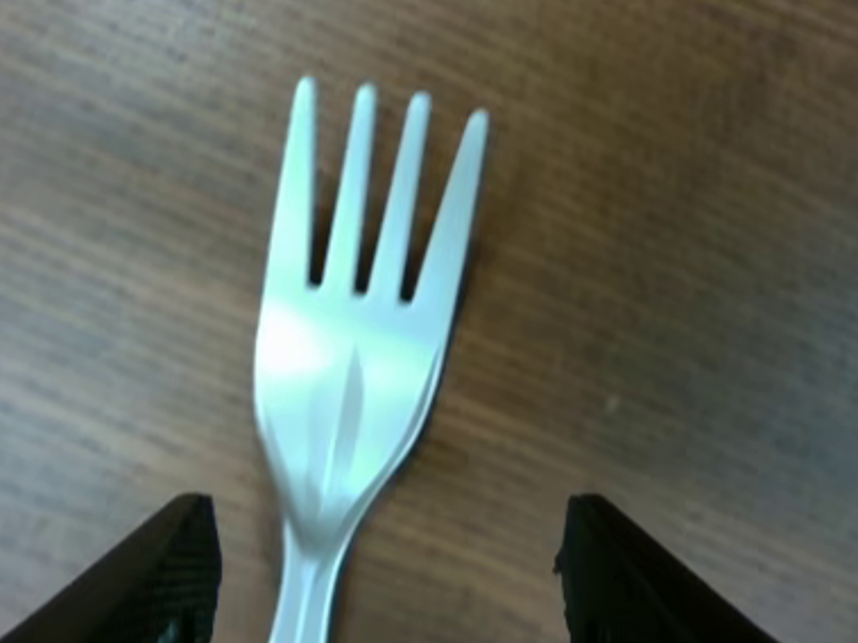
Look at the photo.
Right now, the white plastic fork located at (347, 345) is 2.6 centimeters from the gripper tips.
